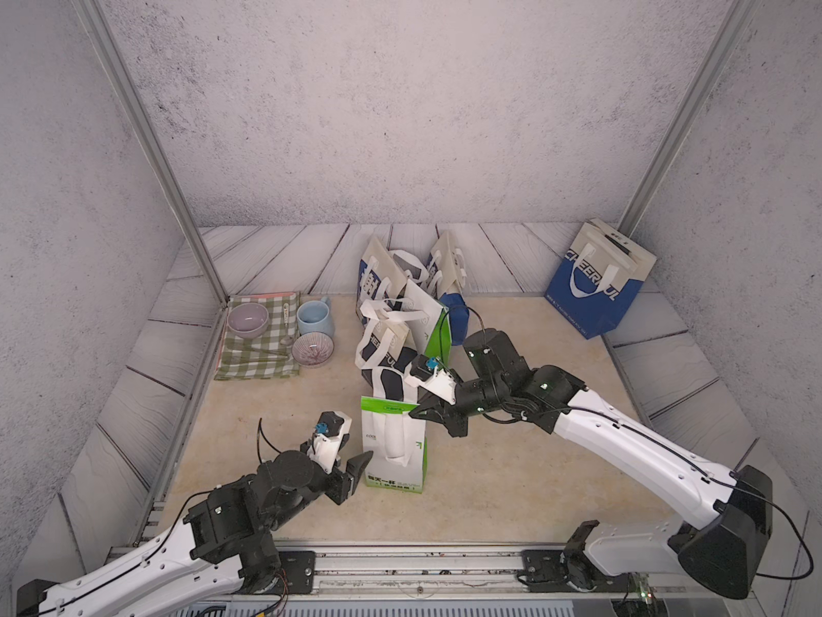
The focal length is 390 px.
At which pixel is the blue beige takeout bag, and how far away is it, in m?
(602, 269), 0.996 m
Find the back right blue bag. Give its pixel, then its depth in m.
(448, 260), 0.981 m
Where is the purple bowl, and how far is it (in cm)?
(248, 321), 113.0 cm
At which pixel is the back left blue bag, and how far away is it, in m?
(379, 276), 1.023 m
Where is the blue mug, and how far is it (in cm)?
(313, 315), 112.4 cm
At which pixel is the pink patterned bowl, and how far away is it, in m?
(314, 348), 1.085 m
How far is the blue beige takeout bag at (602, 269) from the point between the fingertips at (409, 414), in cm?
66.7
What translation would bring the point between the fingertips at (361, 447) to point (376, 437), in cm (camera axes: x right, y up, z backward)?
2.7, 1.7, 0.0
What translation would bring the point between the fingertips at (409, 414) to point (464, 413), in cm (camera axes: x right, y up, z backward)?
8.5, 2.0, 7.5
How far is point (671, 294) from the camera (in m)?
0.924
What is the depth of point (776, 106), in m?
0.672
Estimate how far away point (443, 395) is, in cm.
62.1
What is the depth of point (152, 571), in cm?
47.9
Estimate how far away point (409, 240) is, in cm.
112.5
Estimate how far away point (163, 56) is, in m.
0.779
